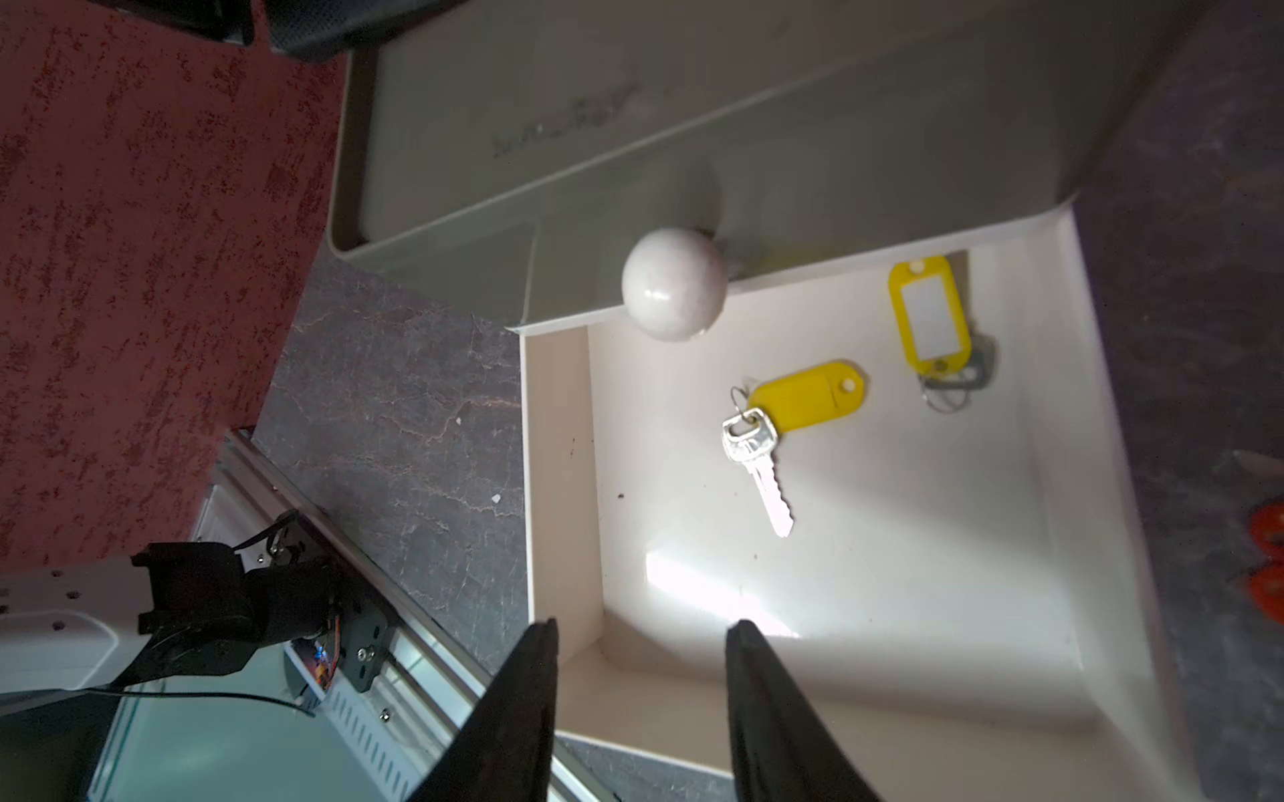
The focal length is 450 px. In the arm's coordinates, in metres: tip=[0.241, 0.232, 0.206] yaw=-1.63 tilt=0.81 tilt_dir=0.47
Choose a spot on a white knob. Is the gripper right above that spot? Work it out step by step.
White knob: pixel (675, 269)
Going straight down, the gripper lands at: (765, 570)
Error right in the image ≈ 0.008 m (as if seen from straight overhead; perspective puts the point's pixel left of the landing spot)
Error up in the image ≈ 0.082 m
Image right, in the arm's axes = (cos(yaw), sin(yaw)) = (cos(-1.63), sin(-1.63)) = (-0.059, -0.998)
Image up, in the arm's axes = (-sin(yaw), cos(yaw)) = (0.998, -0.059)
Move = error right × image right + error up × image up = 0.008 × (-0.059, -0.998) + 0.082 × (0.998, -0.059) = (0.081, -0.013) m
Goal = tip + move = (0.241, 0.232) + (0.081, -0.013) = (0.322, 0.219) m
Length of the move = √(0.081² + (-0.013)²) = 0.082 m
Lined up (within 0.02 m)? 0.082 ≥ 0.02, so no
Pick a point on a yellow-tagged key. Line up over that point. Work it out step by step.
Yellow-tagged key: pixel (822, 393)
Going straight down, the gripper lands at: (765, 570)
Error right in the image ≈ 0.030 m
Error up in the image ≈ 0.071 m
Image right, in the arm's axes = (cos(yaw), sin(yaw)) = (cos(-1.63), sin(-1.63)) = (-0.059, -0.998)
Image up, in the arm's axes = (-sin(yaw), cos(yaw)) = (0.998, -0.059)
Move = error right × image right + error up × image up = 0.030 × (-0.059, -0.998) + 0.071 × (0.998, -0.059) = (0.069, -0.034) m
Goal = tip + move = (0.241, 0.232) + (0.069, -0.034) = (0.310, 0.198) m
Length of the move = √(0.069² + (-0.034)²) = 0.077 m
Lined up before moving (within 0.02 m)? 0.077 ≥ 0.02, so no
